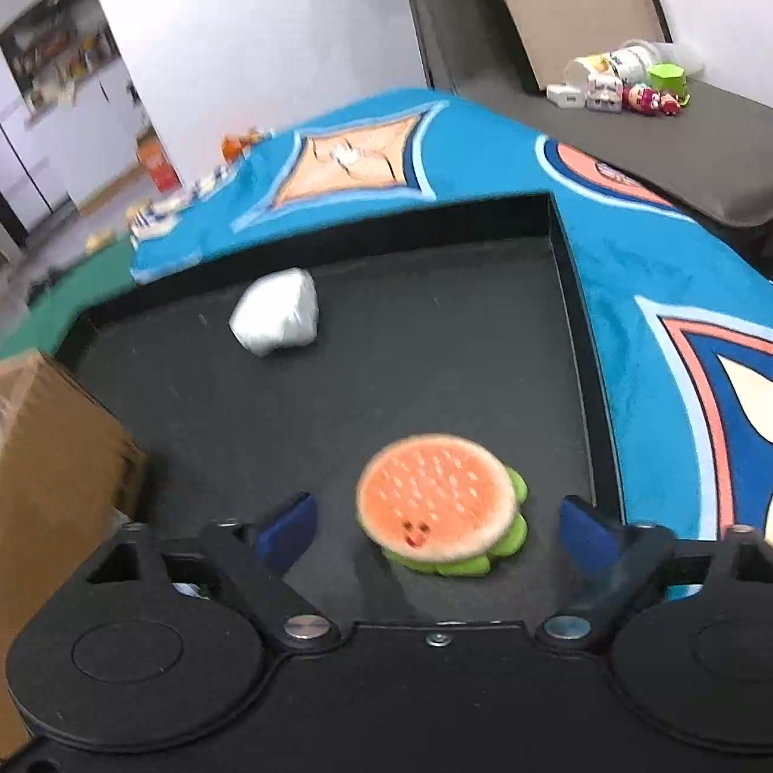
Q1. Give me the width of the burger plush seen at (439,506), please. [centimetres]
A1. 5.8 cm

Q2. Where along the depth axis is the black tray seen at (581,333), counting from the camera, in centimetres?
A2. 17.6 cm

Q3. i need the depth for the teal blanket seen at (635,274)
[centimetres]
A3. 21.5 cm

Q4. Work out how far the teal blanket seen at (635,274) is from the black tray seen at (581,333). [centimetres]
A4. 7.2 cm

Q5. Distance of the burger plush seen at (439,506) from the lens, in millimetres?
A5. 142 mm

